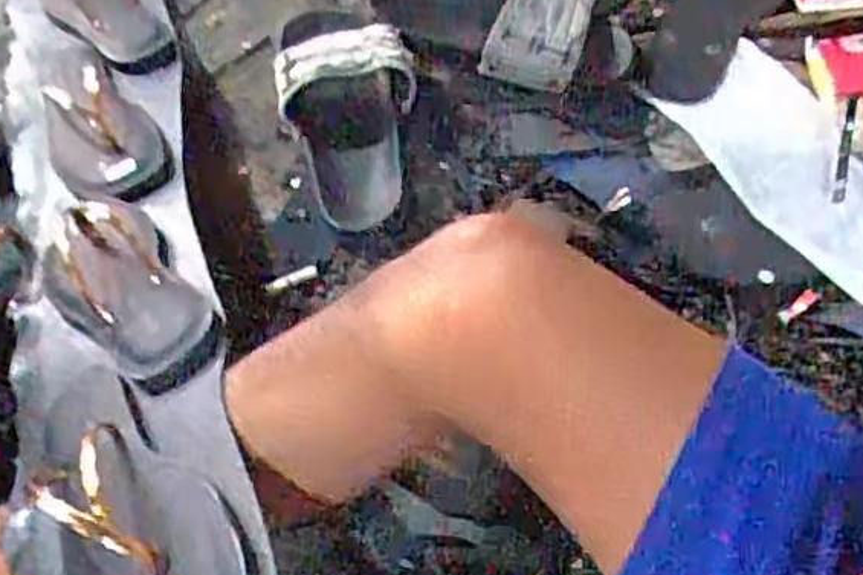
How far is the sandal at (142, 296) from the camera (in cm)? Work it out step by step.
Edge pixels: (62, 210), (190, 380)
Physical size: about 14.3 cm
Apparent size = sqrt((190 - 62)^2 + (380 - 210)^2) = 213 px
Focal length: about 910 px
Distance from the camera = focal length * physical size / apparent size = 910 * 14.3 / 213 = 61.1 cm
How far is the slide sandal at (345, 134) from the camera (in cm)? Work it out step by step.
Edge pixels: (335, 10), (363, 232)
Physical size: about 19.7 cm
Apparent size = sqrt((363 - 335)^2 + (232 - 10)^2) = 224 px
Distance from the camera = focal length * physical size / apparent size = 910 * 19.7 / 224 = 80.0 cm
